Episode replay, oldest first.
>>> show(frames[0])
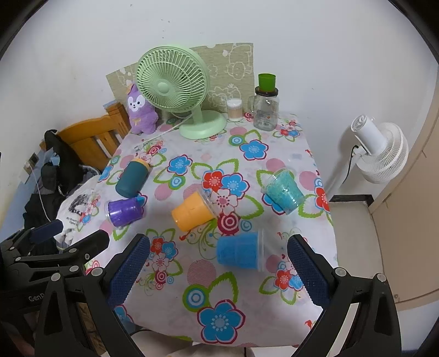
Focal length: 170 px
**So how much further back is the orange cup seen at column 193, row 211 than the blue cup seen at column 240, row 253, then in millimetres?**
65 mm.

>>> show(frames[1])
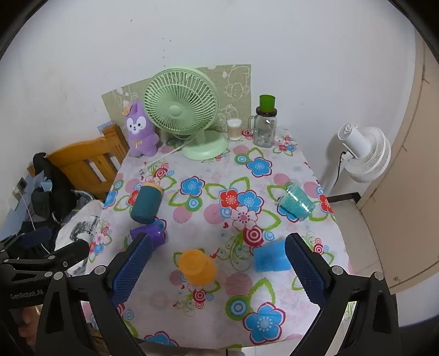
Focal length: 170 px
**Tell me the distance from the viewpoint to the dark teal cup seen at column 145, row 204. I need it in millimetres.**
418 mm.

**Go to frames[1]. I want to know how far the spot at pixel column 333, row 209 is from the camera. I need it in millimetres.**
1184 mm.

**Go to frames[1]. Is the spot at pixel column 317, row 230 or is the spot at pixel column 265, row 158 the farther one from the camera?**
The spot at pixel column 265, row 158.

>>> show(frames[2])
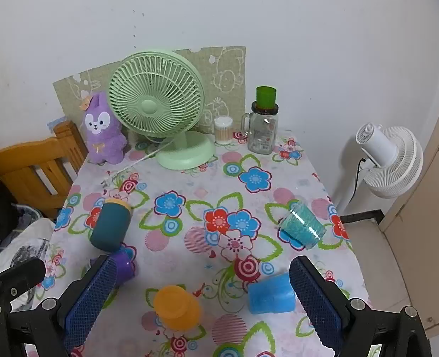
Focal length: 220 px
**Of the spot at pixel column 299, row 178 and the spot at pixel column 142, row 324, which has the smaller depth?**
The spot at pixel column 142, row 324.

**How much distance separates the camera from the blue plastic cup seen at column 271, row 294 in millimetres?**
287 mm.

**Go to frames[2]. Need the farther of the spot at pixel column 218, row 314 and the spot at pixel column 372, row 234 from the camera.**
The spot at pixel column 372, row 234.

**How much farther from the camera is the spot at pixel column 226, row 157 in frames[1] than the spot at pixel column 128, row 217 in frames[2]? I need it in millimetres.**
133 mm.

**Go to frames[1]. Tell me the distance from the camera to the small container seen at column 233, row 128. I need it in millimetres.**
604 mm.

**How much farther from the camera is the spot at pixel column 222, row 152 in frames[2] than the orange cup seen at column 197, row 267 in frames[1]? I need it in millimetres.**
367 mm.

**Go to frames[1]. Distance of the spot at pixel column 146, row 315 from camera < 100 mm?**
No.

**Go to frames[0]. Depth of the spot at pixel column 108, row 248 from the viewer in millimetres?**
348 mm.

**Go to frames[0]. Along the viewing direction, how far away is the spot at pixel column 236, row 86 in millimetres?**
547 mm.

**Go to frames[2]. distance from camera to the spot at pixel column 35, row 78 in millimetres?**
467 mm.

